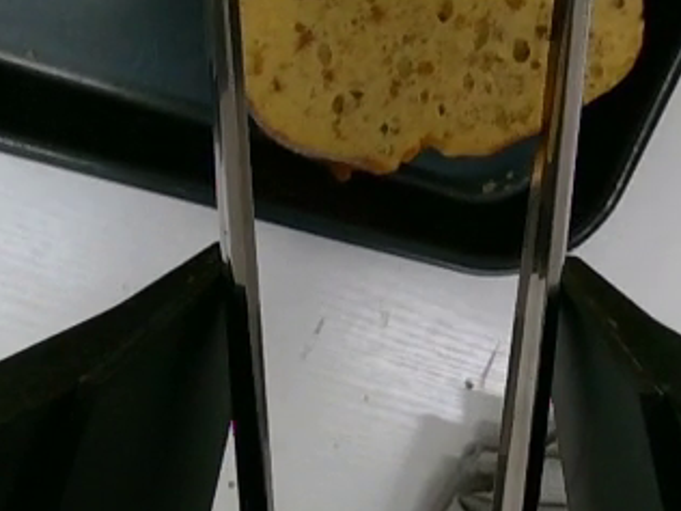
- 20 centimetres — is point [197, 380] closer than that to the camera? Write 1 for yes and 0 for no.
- 1
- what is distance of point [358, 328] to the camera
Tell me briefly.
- 28.4 centimetres or so.
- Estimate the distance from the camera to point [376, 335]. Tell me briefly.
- Estimated at 28.6 centimetres.
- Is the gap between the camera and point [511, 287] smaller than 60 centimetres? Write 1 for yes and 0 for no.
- 1
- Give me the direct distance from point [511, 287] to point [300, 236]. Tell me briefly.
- approx 7.5 centimetres
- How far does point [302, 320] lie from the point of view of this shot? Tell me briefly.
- Estimated at 28.0 centimetres.
